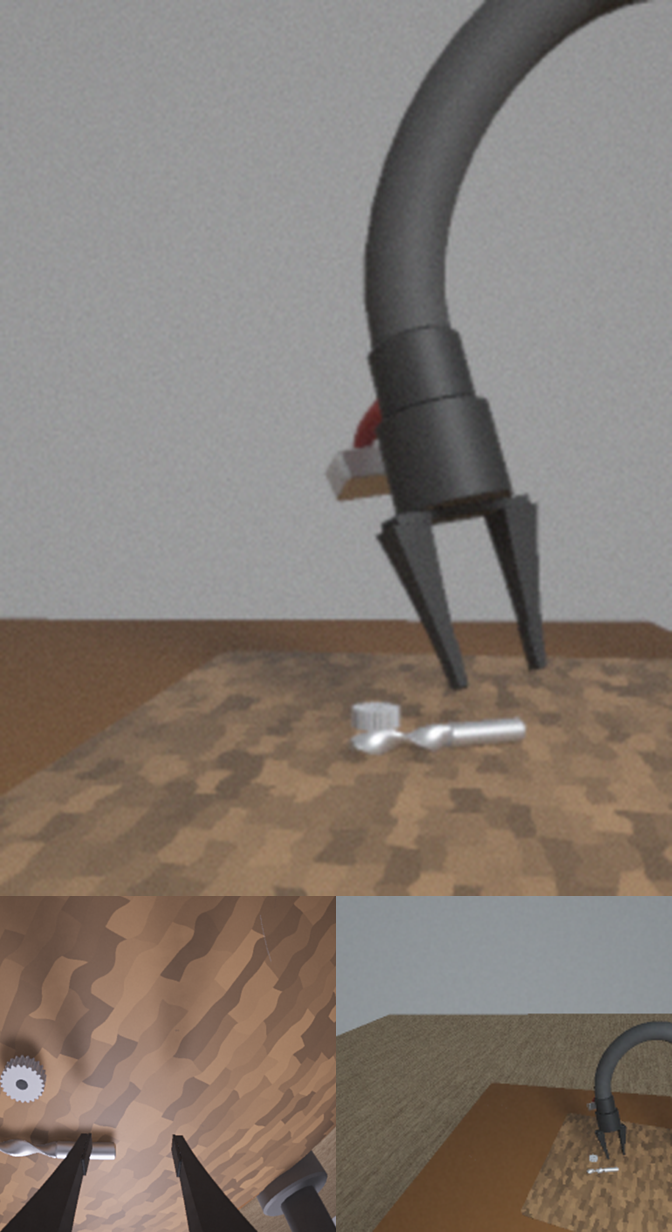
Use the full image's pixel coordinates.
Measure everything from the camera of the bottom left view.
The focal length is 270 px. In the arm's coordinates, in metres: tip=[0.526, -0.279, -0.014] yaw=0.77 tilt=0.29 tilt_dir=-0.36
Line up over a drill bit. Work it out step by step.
Drill bit: at (51, 1148)
Going straight down, the gripper lands at: (127, 1111)
Offset right in the picture ≈ -0.051 m
Offset up in the picture ≈ -0.023 m
Picture right, in the arm's axes = (cos(yaw), sin(yaw)) = (cos(0.77), sin(0.77)) = (0.718, 0.696)
Picture up, in the arm's axes = (-sin(yaw), cos(yaw)) = (-0.696, 0.718)
Move = offset right * picture right + offset up * picture up = -0.051 * (0.718, 0.696) + (-0.023) * (-0.696, 0.718) = (-0.021, -0.052) m
New position = tip + move = (0.526, -0.279) + (-0.021, -0.052) = (0.505, -0.331) m
Length of the move = sqrt((-0.021)^2 + (-0.052)^2) = 0.056 m
Lined up before moving (within 0.02 m)? 0.056 >= 0.02, so no
